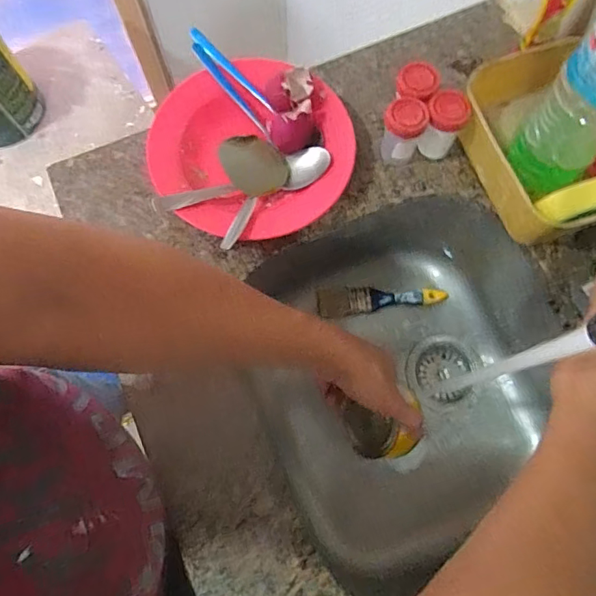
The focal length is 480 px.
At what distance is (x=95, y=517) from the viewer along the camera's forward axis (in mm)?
291

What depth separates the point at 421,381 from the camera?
0.694 metres

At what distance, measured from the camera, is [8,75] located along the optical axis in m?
0.785

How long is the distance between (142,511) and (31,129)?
2.601 ft

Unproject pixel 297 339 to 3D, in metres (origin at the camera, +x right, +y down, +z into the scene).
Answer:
(-0.001, 0.034, 0.399)

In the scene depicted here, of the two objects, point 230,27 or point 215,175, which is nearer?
point 215,175

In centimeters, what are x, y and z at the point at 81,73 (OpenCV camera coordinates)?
(-40.9, -42.5, 90.3)

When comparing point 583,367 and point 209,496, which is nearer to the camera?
point 583,367

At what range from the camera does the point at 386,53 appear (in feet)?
1.952

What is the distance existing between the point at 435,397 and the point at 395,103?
0.405 meters

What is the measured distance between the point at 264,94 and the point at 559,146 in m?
0.307

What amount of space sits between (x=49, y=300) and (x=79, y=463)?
0.117m

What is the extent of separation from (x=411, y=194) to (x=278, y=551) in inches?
15.19

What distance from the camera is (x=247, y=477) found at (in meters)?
0.452

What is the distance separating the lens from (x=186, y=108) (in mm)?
517

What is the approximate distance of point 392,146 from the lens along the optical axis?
1.674ft

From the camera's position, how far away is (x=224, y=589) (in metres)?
0.421

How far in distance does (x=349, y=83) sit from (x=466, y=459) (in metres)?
0.504

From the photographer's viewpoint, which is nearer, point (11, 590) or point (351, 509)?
point (11, 590)

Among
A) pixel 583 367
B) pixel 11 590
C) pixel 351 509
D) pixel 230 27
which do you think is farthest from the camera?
pixel 230 27

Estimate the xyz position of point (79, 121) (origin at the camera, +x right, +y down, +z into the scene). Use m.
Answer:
(-0.409, -0.331, 0.897)

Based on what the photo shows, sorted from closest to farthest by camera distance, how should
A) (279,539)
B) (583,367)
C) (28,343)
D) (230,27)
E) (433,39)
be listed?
(28,343), (583,367), (279,539), (433,39), (230,27)

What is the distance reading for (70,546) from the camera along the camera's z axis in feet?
0.845
